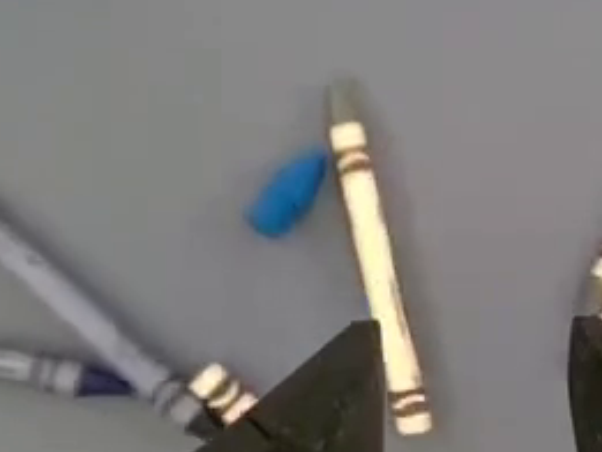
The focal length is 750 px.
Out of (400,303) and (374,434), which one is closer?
(374,434)

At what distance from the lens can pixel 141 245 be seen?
7.51 inches

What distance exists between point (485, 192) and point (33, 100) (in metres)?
0.114

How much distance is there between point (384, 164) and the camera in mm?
189

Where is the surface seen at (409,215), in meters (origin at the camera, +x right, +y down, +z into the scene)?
(0.028, -0.003, 0.188)

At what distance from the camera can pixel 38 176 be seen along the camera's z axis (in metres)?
0.193

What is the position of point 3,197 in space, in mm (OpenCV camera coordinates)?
(-71, -7, 193)

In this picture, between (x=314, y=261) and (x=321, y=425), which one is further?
(x=314, y=261)

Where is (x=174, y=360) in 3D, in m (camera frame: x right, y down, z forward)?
(-0.030, 0.033, 0.189)

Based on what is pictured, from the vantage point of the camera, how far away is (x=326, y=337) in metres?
0.188

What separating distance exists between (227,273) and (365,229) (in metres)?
0.036

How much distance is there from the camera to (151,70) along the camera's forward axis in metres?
0.193

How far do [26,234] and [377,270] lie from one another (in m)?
0.085

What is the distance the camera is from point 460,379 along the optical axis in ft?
0.609

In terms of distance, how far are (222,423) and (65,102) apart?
0.087 m

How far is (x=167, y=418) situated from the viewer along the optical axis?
0.188 meters

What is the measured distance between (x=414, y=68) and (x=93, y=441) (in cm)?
12.1

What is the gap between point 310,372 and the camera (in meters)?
0.087

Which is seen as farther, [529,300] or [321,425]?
[529,300]

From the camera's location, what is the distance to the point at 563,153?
0.613 feet

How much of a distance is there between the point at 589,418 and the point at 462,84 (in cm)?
11.5
